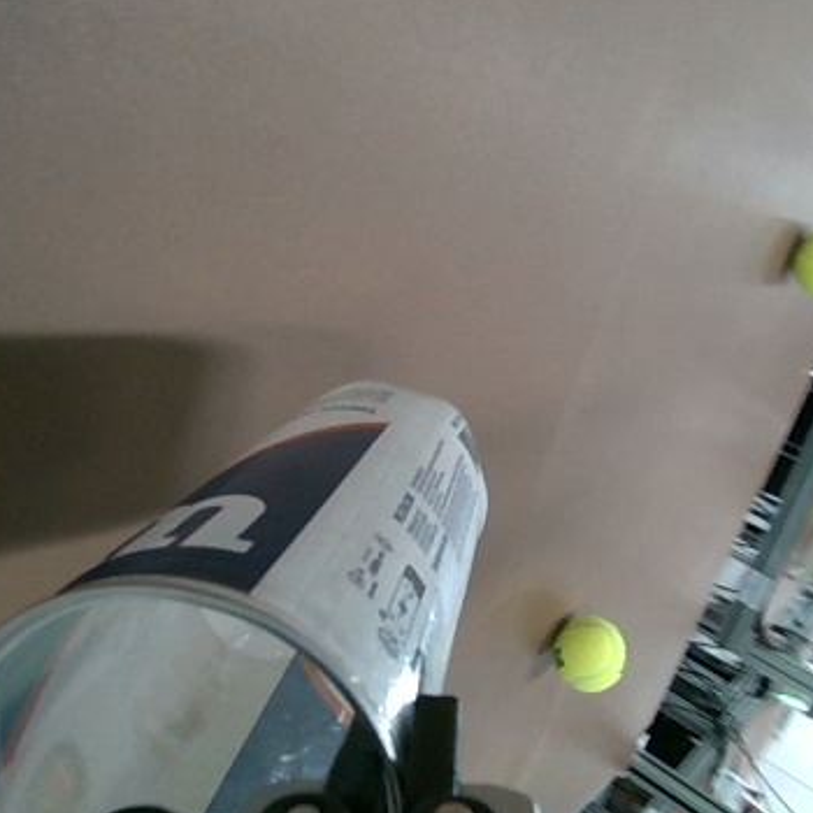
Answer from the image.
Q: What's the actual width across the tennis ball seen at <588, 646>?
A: 6 centimetres
